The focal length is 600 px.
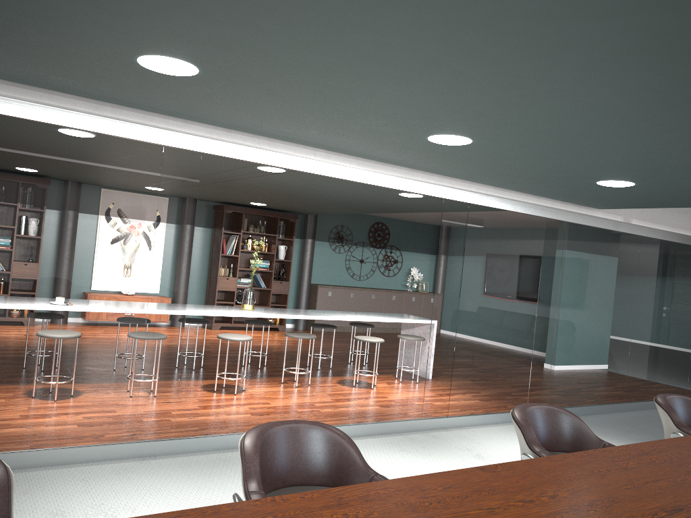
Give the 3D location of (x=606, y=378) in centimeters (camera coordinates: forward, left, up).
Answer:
(615, -268, -123)

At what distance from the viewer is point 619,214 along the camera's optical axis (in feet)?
19.6

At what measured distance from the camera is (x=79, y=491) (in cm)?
304

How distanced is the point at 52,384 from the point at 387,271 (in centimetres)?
892

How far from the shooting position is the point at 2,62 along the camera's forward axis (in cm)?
269

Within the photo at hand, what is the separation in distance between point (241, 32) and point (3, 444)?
8.49 feet

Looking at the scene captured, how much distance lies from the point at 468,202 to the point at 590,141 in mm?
1888

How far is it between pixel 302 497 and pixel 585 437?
156cm

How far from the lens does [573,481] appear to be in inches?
71.1

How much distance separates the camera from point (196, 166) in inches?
146

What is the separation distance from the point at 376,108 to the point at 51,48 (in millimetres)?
1403

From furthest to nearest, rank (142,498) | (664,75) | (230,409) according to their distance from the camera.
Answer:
(230,409) > (142,498) > (664,75)

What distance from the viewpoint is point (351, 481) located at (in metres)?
1.87

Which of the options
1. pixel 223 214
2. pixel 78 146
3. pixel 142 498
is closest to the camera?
pixel 142 498

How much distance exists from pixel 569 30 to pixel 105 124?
2594 millimetres

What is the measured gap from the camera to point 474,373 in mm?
5105

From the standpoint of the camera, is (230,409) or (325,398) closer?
(230,409)

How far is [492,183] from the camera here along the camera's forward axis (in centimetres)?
477

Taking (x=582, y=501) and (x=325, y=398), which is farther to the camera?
(x=325, y=398)

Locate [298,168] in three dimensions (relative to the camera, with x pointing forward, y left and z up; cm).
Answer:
(406, 32, 61)

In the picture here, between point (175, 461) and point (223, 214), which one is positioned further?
point (223, 214)

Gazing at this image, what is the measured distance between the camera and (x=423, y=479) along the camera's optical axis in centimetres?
169

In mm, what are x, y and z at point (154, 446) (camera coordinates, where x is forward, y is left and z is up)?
(3627, 1160, -1139)
